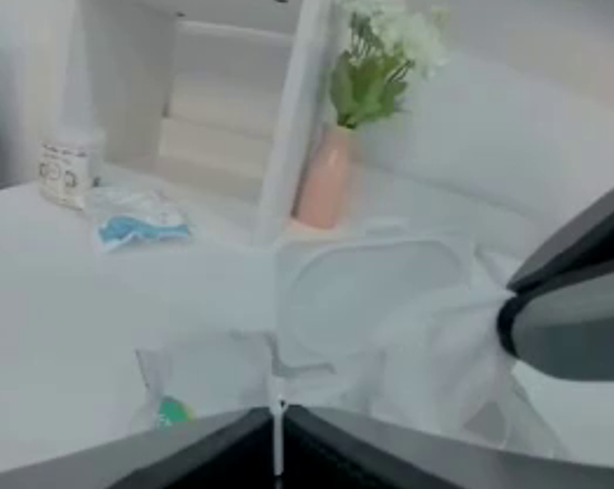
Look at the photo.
From this vantage point, how far off is point <338, 26>?
Answer:
13.3 inches
From this vantage point, how far off is point <476, 221>?
Answer:
20.4 inches
From this vantage point, how far off is point <408, 288>?
Answer:
5.6 inches
From this vantage point, how far off is point <488, 333>?
Answer:
4.0 inches
From this vantage point, how far off is point <172, 193>?
Answer:
16.0 inches
From this vantage point, how far off is point <514, 26>?
Answer:
17.3 inches
From this vantage point, how far off is point <364, 24>?
Answer:
12.7 inches
